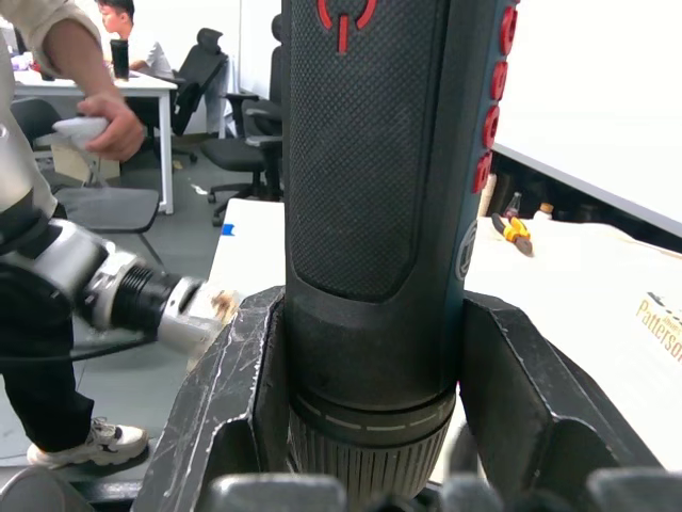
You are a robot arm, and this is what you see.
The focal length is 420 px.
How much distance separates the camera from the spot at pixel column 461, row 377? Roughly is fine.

The camera is 87 millimetres from the spot at pixel column 461, row 377.

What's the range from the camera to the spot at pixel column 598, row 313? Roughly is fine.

The camera is 559 millimetres from the spot at pixel column 598, row 313.

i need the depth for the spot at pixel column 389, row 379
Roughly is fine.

Estimated at 77 millimetres.

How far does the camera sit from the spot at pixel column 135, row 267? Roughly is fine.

Maybe 341 millimetres.

